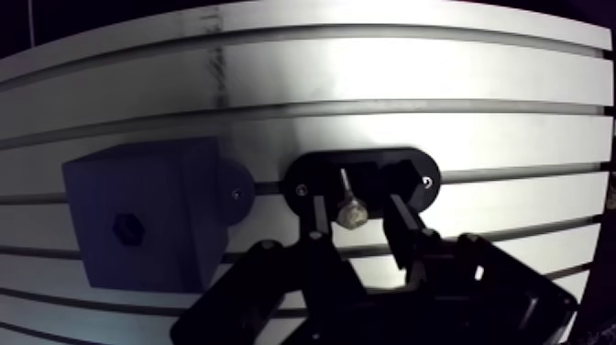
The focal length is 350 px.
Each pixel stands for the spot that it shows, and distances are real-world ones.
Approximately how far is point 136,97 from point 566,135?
0.326 metres

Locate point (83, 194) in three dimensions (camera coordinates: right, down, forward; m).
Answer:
(-0.112, 0.010, 0.162)

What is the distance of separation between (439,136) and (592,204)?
179 mm

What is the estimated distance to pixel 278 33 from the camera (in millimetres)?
215

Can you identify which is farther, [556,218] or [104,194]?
[556,218]

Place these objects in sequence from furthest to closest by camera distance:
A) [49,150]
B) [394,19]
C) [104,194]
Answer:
[49,150]
[394,19]
[104,194]

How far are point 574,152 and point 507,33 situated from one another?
0.114m

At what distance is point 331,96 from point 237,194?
86 millimetres

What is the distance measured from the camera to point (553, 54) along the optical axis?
8.06 inches

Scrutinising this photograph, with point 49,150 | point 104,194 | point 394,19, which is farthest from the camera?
point 49,150

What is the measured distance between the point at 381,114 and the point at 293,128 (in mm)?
58

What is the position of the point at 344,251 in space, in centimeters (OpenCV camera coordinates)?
(3.5, 5.4, 24.7)

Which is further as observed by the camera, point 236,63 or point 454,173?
point 454,173

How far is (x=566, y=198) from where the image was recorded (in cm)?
23.1

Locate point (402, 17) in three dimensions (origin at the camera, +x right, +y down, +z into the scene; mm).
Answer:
(70, -103, 205)

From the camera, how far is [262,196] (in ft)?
0.767

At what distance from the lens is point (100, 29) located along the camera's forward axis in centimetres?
20.7

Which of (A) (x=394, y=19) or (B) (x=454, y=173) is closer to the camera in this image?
(A) (x=394, y=19)

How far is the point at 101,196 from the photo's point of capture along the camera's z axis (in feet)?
0.532

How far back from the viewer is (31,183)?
0.234 m

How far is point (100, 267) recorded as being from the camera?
171mm

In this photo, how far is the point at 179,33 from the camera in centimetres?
20.9
